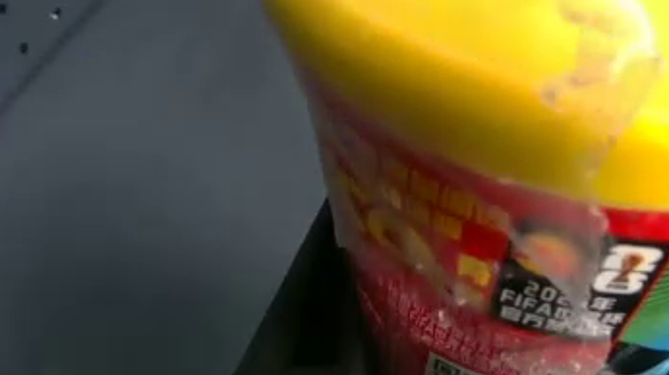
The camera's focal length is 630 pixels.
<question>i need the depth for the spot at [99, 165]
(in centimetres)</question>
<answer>In camera coordinates, the spot at [99, 165] has a depth of 30.2 centimetres.</answer>
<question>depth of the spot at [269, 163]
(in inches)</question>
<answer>Relative to the camera, the spot at [269, 163] sits at a depth of 11.9 inches.</answer>
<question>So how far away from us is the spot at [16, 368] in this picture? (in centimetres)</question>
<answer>The spot at [16, 368] has a depth from the camera of 25.5 centimetres.</answer>
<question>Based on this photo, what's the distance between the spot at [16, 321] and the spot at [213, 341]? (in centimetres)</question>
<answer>The spot at [16, 321] and the spot at [213, 341] sit about 7.5 centimetres from each other.</answer>
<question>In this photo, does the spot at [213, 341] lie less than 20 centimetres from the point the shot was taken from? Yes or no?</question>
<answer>No</answer>
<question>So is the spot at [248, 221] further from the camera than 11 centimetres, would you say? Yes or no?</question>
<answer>Yes</answer>
